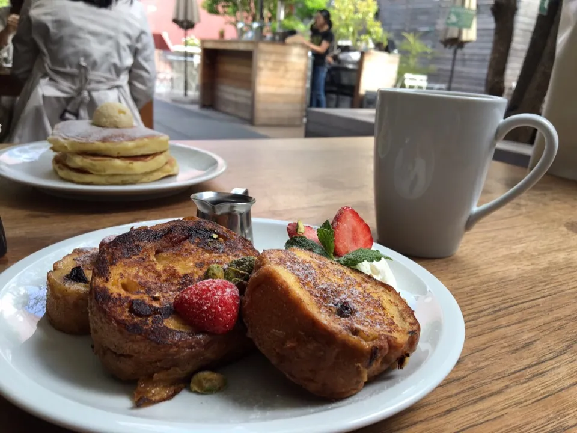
Give me the depth of the french toast slice at column 149, row 307. (Unit: millimetres) Answer in JSON.

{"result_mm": 341}

I'd like to know the width of the white coffee mug. (Unit: millimetres) Answer in JSON.

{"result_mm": 129}

Which of the two, the sliced strawberry half at column 350, row 231 or the strawberry at column 209, row 305, is further from the camera? Answer in JSON.

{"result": "sliced strawberry half"}

Compute the depth of the metal syrup pitcher in camera coordinates. (Unit: millimetres) Answer in JSON.

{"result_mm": 458}

Can you estimate how wide the french toast slice at column 149, row 307 actually is? (Unit: millimetres) Answer in JSON.

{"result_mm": 96}

How far should the jaws open to grab the sliced strawberry half at column 350, row 231? (Unit: millimetres) Answer in JSON.

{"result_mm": 27}

To grasp the strawberry at column 209, row 305, what opening width is needed? (Unit: millimetres) Answer in JSON.

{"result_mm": 26}

